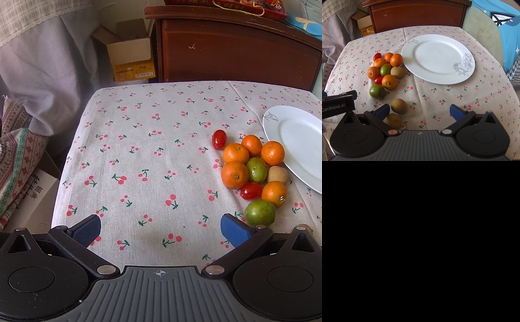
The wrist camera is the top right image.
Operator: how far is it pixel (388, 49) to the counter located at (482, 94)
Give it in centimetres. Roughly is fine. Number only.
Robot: 29
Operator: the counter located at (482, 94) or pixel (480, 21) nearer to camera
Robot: counter located at (482, 94)
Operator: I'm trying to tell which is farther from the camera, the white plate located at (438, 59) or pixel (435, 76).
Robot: white plate located at (438, 59)
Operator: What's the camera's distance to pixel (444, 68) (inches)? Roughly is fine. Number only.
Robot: 8
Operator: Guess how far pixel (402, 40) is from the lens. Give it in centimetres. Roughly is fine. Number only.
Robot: 29
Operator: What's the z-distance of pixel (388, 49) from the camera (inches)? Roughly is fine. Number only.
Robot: 10
